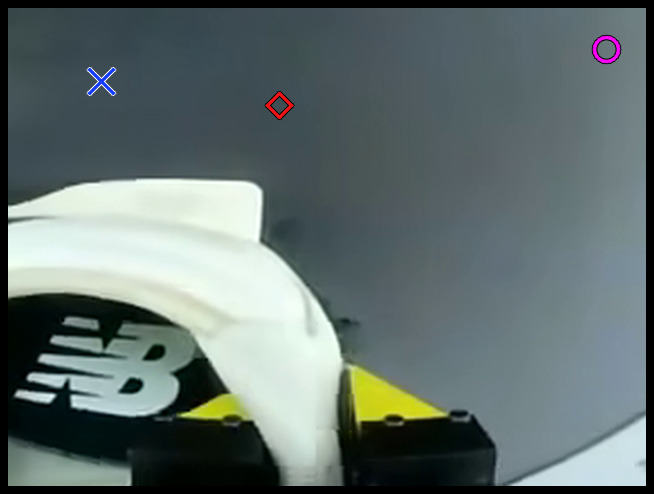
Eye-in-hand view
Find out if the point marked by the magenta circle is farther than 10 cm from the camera Yes.
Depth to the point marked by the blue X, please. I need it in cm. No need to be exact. The point marked by the blue X sits 15 cm from the camera.
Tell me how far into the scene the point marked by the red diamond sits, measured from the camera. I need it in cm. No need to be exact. Looking through the camera, the point marked by the red diamond is about 17 cm away.
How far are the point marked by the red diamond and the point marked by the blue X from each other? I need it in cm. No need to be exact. The point marked by the blue X lies at a distance from the point marked by the red diamond of about 7 cm.
